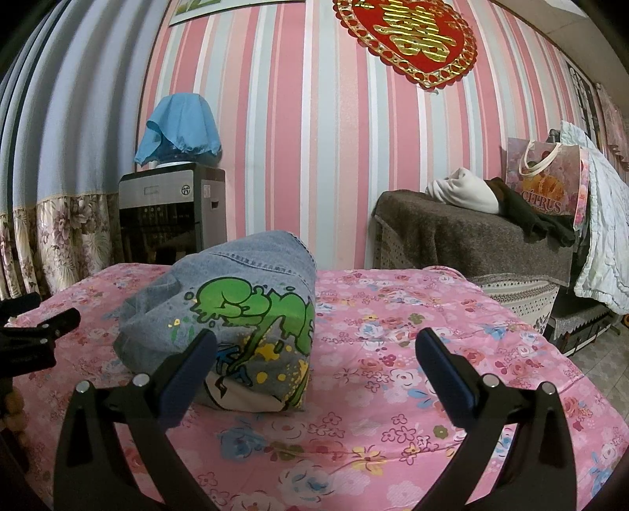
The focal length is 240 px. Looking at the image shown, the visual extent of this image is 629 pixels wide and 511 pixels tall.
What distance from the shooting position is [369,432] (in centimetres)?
15.5

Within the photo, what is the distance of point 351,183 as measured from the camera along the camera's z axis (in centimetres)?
97.2

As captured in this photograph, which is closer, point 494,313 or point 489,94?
point 494,313

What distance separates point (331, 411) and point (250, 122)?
1.056m

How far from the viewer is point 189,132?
68.5 cm

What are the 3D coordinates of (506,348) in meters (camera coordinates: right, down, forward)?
(0.253, 0.119, 0.229)

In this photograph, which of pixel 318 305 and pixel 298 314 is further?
pixel 318 305

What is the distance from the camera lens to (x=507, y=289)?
1.897 feet

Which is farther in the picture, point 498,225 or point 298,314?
point 498,225

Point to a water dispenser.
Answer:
(172, 212)

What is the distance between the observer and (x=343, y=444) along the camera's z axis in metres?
0.147

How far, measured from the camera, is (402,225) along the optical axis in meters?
0.688

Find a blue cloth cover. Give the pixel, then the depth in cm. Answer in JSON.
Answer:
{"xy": [181, 125], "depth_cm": 67.6}

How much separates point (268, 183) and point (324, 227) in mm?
302

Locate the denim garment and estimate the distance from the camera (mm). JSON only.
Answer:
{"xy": [231, 315], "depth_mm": 207}

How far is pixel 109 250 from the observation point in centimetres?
71.6

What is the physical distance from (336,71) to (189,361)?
1.151 meters

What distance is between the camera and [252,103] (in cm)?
87.0

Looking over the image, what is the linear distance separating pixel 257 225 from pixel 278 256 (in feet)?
2.421

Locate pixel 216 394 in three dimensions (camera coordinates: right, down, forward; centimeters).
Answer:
(-8.7, 11.9, 17.6)
